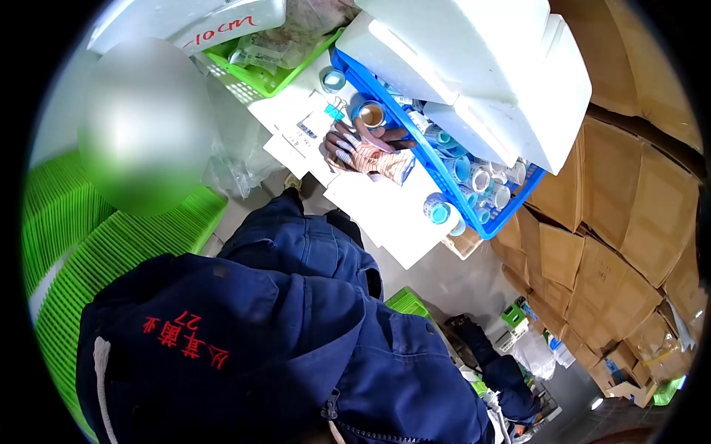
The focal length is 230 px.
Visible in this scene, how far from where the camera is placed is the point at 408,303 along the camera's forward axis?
165.2 centimetres

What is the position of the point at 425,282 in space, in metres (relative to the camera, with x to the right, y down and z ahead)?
(0.455, 0.371, 1.784)

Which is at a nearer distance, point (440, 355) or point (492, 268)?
point (440, 355)

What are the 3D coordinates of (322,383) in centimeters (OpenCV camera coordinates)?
(-3.1, 9.8, 12.8)

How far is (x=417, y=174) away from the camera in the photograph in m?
0.52

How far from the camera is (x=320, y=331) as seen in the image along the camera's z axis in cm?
16.7

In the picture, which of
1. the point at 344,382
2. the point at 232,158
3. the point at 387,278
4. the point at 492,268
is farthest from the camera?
the point at 492,268

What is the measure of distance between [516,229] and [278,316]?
1.36 metres

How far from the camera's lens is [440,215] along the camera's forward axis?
0.56 m

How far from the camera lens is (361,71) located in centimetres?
31.1

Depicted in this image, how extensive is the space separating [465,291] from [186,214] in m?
2.14

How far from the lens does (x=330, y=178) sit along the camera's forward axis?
475 mm

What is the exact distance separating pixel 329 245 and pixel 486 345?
2090mm

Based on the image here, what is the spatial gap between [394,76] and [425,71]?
2.93 inches

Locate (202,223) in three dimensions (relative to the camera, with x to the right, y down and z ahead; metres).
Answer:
(-0.690, -0.058, 0.757)

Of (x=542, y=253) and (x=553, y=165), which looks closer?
(x=553, y=165)

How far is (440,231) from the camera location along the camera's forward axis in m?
0.62

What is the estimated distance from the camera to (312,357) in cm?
13.7

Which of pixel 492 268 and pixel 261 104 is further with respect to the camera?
pixel 492 268

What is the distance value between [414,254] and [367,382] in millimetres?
503

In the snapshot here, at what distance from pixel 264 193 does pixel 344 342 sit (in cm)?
117.8

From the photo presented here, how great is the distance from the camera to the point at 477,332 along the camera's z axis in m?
1.95

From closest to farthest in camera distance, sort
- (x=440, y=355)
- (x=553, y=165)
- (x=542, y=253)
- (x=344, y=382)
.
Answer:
(x=344, y=382), (x=440, y=355), (x=553, y=165), (x=542, y=253)
